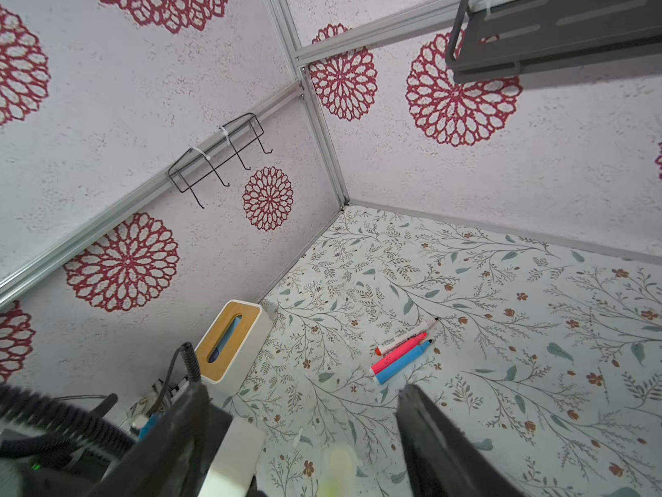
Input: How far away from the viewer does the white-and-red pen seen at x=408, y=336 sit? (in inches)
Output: 20.9 inches
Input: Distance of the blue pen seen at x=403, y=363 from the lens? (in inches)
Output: 19.8 inches
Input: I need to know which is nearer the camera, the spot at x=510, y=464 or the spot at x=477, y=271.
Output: the spot at x=510, y=464
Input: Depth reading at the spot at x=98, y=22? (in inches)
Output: 16.9 inches
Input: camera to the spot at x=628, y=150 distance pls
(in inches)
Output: 18.5 inches
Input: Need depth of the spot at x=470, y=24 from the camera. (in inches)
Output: 17.3 inches
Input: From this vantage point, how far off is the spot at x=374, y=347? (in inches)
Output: 21.6 inches
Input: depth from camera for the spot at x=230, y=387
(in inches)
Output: 21.9 inches
